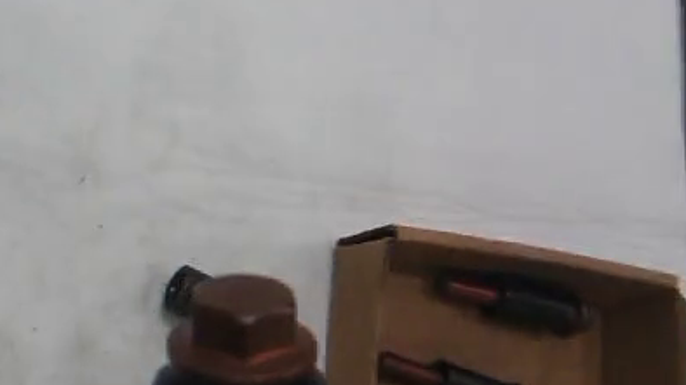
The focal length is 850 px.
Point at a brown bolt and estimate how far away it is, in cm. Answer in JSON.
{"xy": [244, 338], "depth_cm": 10.7}
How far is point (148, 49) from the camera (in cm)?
31.7
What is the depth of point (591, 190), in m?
0.408
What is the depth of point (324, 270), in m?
0.337
